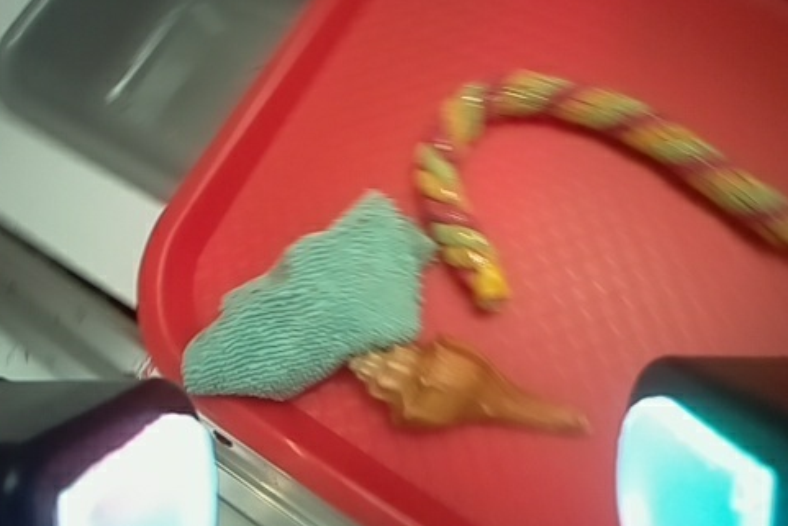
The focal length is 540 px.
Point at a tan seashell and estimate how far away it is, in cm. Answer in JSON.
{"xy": [438, 385], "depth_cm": 21.8}
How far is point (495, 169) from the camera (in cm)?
25.8
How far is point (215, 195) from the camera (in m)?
0.26
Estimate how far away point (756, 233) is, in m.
0.24
